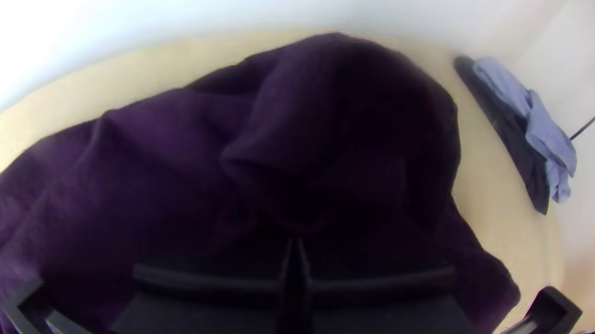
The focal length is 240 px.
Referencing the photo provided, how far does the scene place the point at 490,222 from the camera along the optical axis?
6.00 inches

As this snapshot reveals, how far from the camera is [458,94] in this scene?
210mm

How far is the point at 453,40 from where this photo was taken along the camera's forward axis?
293 mm

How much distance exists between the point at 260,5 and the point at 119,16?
0.175 meters

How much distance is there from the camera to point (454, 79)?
22.5cm

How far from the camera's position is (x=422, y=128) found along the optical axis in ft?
0.361

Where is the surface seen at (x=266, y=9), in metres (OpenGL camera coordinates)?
(-0.029, 0.154, -0.192)

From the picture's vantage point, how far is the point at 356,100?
101mm

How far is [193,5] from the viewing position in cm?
20.5

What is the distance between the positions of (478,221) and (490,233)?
2.5 centimetres

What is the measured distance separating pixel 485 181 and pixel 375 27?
192mm

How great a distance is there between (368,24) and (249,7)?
0.409ft

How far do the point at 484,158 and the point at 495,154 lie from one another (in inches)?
1.50

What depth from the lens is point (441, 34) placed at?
0.281 metres

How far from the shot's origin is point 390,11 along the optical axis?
247 millimetres

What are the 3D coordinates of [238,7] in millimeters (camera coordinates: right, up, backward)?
(-57, 158, -191)

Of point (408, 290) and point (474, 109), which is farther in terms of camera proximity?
point (474, 109)

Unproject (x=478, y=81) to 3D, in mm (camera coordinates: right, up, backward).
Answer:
(263, 124, -252)

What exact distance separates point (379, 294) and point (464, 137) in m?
0.205
